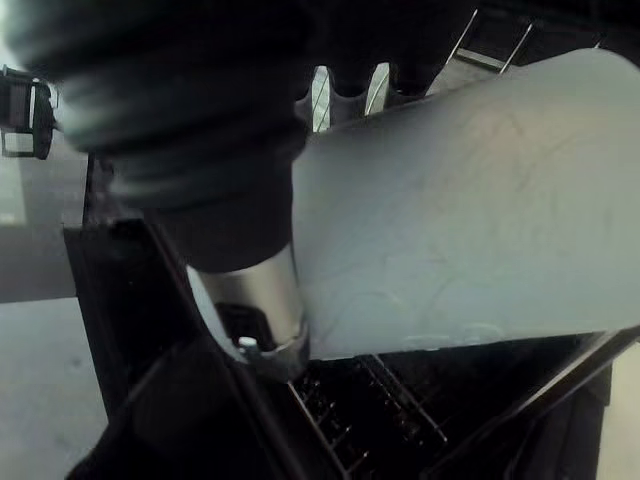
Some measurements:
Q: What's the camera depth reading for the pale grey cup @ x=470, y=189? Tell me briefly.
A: Roughly 2.8 inches from the viewpoint.
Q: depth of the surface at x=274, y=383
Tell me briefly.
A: Looks like 3.9 inches.
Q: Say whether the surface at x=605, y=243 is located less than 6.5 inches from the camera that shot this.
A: yes
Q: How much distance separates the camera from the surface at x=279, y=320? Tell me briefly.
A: Maybe 2.9 inches.
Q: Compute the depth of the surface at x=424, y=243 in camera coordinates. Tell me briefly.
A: Estimated at 3.0 inches.
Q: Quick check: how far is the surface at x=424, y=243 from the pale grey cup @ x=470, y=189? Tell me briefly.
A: That's roughly 0.6 inches.
